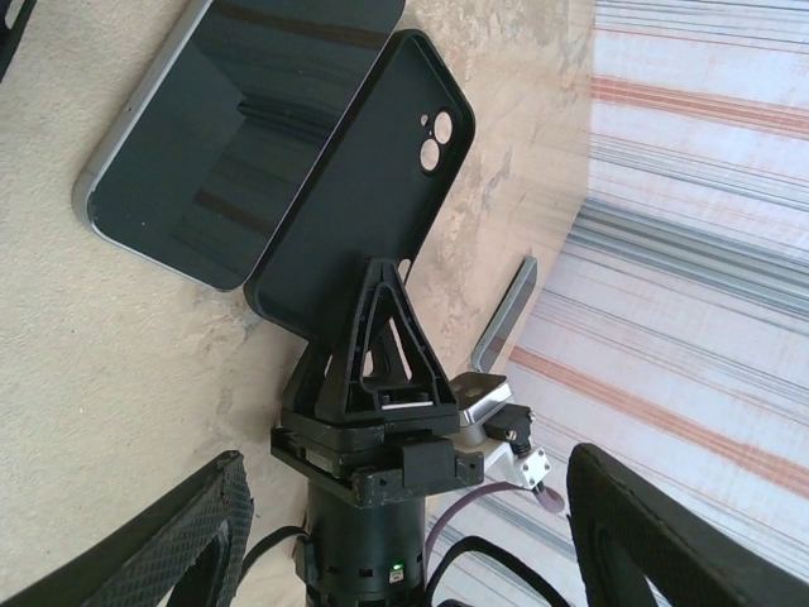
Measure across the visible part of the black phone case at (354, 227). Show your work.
Actual size ≈ 15.0 cm
Edges: (294, 331), (448, 70)
Size in pixels = sqrt((448 - 294)^2 + (331 - 70)^2) = 303 px
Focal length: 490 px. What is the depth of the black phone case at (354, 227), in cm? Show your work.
Depth = focal length * actual size / size in pixels = 490 * 15.0 / 303 = 24.3 cm
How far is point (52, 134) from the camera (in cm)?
12.4
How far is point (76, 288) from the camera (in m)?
0.145
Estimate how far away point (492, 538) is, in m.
0.736
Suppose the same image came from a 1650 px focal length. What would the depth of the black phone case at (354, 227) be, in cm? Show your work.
Depth = focal length * actual size / size in pixels = 1650 * 15.0 / 303 = 81.7 cm
